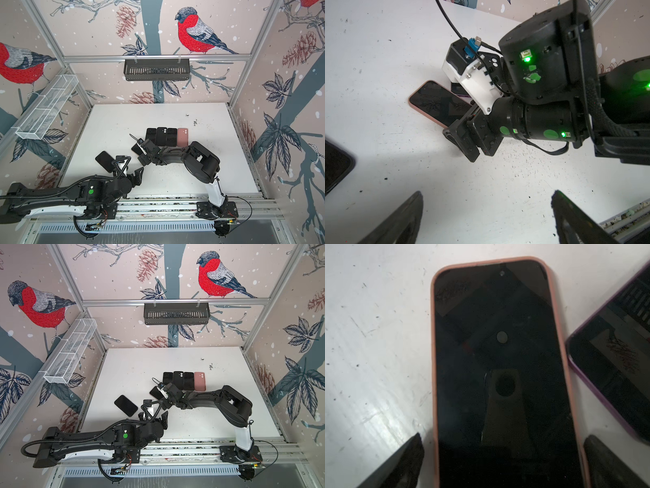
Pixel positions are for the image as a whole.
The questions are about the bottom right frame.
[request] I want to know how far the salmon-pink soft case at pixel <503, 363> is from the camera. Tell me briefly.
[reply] 4 inches or so.
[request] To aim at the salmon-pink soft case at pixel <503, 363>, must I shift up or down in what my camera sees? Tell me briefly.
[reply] Needs to go up.
